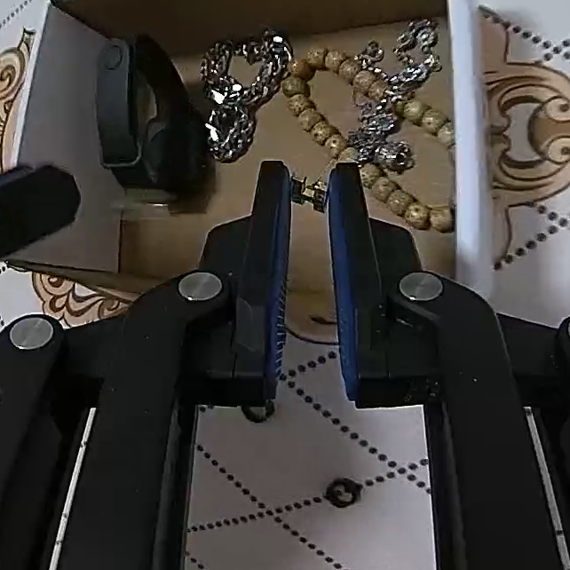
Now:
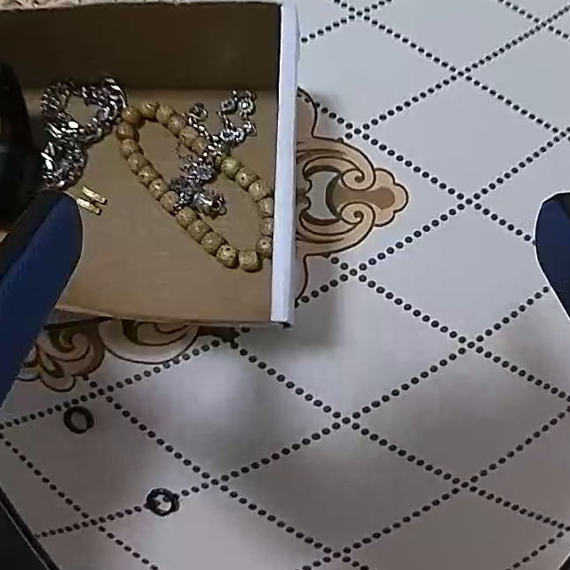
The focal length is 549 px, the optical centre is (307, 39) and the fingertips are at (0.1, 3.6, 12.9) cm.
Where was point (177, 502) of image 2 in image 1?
[359, 492]
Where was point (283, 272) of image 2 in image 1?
[470, 225]
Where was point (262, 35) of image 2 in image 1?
out of view
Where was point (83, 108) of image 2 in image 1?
[247, 68]
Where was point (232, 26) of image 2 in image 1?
out of view
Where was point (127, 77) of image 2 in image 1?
[288, 26]
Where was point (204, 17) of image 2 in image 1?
out of view
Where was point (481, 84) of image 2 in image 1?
out of view
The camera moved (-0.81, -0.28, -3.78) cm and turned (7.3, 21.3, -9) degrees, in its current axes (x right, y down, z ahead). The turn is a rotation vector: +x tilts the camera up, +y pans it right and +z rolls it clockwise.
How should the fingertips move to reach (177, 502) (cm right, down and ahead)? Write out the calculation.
Same point in image 1: (359, 492)
Lens distortion: too large to triangulate
Depth by eye: about 16.6 cm
Right of the camera: about -5.5 cm
Down from the camera: about 19.7 cm
From the fingertips = (right, down, depth) - fingertips = (-5.5, 19.7, 16.6) - (0.1, 3.6, 12.9) = (-5.6, 16.1, 3.7) cm
If I closed now, would that point be between the fingertips? no
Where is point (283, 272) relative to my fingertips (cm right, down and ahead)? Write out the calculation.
Same point in image 1: (470, 225)
Lens distortion: too large to triangulate
Depth by eye: about 15.9 cm
Right of the camera: about -0.8 cm
Down from the camera: about 7.2 cm
From the fingertips = (right, down, depth) - fingertips = (-0.8, 7.2, 15.9) - (0.1, 3.6, 12.9) = (-0.9, 3.6, 3.0) cm
If I closed now, would that point be between the fingertips? no
